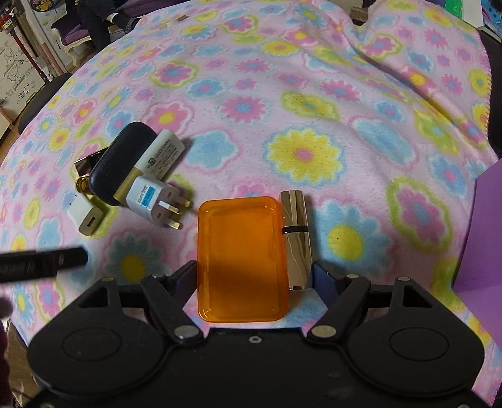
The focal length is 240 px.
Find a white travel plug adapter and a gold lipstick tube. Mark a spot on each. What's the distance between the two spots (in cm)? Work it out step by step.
White travel plug adapter: pixel (154, 201), depth ≈ 16.9 cm
Gold lipstick tube: pixel (296, 238), depth ≈ 13.6 cm
Difference across the image ≈ 10.5 cm
Depth difference = 16.9 - 13.6 = 3.3 cm
Total distance = √(difference across the image² + depth difference²) = √(10.5² + 3.3²) = 11.0 cm
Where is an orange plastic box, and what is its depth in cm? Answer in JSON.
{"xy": [242, 257], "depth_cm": 13.6}
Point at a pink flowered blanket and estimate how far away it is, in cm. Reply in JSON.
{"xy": [314, 94], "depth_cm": 23.3}
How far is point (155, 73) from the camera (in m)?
0.286
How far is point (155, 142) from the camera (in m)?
0.203
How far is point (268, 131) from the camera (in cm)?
21.6
